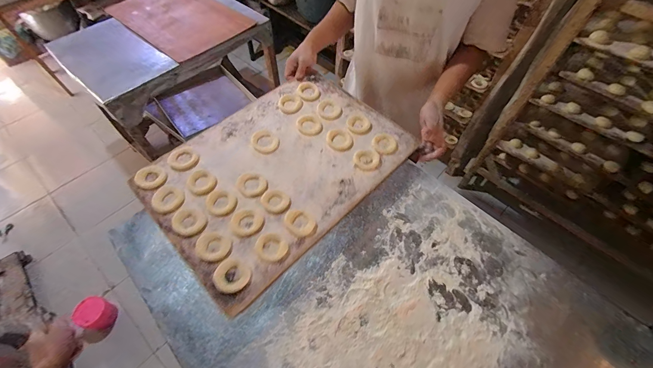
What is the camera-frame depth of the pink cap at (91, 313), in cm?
133.3
